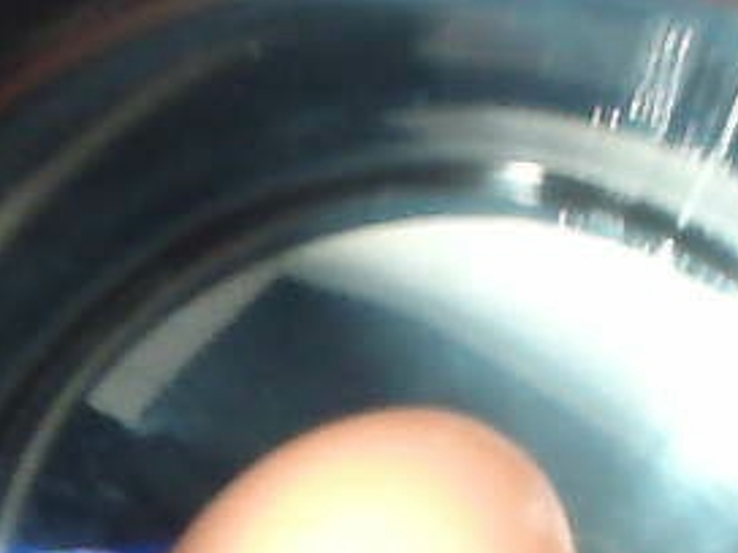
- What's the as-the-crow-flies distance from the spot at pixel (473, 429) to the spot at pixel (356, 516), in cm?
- Estimated: 1.7 cm.
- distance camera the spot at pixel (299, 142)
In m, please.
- Estimated at 0.166 m.
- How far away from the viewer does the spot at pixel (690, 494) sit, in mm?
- Its depth is about 162 mm.
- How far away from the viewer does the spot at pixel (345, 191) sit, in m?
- Maybe 0.172 m.
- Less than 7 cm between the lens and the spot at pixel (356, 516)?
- Nope.
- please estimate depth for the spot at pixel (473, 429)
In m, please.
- Maybe 0.120 m.
